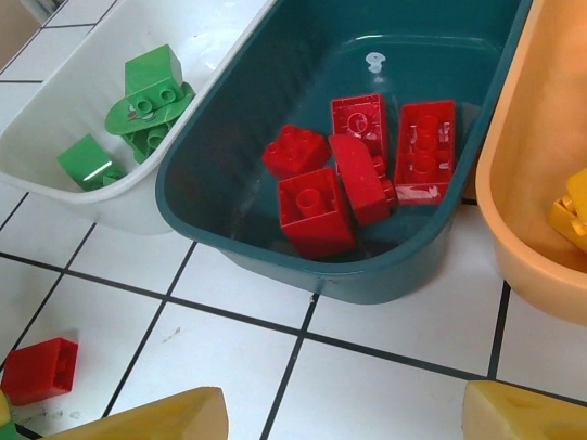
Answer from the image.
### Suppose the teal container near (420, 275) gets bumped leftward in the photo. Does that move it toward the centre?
Yes.

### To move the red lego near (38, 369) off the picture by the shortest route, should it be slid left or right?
Left.

